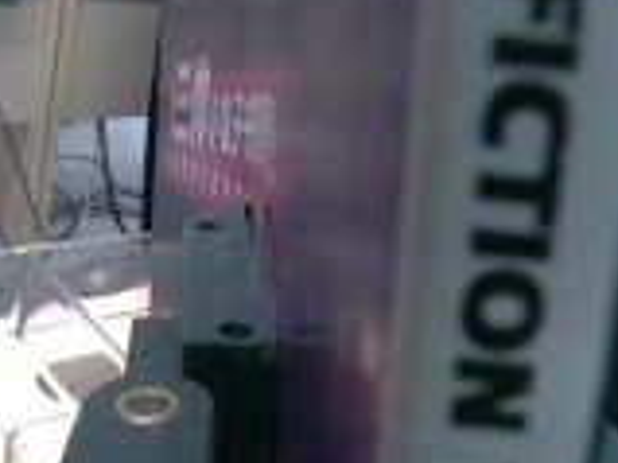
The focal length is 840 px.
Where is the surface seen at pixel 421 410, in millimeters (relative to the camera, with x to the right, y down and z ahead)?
(6, 10, 48)

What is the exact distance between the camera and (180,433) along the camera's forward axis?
7.1cm

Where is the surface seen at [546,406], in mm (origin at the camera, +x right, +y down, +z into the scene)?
(13, 10, 49)

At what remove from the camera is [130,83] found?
1.817 m

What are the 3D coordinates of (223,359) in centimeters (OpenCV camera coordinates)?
(-0.9, 1.3, 8.5)

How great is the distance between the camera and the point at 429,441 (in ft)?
0.159

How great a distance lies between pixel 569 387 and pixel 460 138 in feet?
0.050

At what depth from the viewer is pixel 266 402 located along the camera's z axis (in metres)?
0.086

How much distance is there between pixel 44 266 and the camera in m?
0.371

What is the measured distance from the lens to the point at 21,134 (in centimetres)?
171.9

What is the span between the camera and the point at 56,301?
38.3cm

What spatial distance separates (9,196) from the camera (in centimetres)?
182.2

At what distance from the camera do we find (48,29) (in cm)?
161.3

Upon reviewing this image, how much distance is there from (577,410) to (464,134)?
1.7 centimetres
